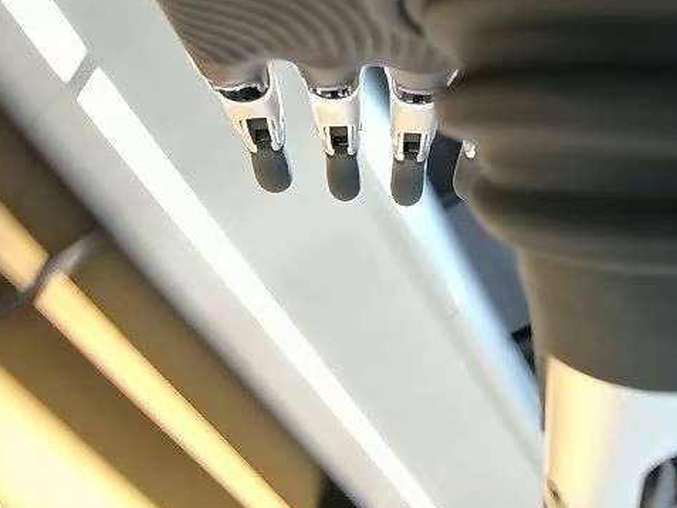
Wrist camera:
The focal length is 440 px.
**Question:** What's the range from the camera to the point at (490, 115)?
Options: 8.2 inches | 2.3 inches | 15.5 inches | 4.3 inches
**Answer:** 2.3 inches

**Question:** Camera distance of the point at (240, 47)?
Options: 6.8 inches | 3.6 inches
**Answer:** 3.6 inches

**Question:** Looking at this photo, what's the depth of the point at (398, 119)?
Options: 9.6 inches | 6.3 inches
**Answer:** 6.3 inches

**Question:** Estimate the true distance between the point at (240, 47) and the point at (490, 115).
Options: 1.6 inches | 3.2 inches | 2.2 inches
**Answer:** 2.2 inches

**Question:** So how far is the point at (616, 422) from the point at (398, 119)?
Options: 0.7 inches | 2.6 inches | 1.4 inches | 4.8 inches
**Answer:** 4.8 inches

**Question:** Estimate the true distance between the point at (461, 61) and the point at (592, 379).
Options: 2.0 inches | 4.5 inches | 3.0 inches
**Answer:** 2.0 inches

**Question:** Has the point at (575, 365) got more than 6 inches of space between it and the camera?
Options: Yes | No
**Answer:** No

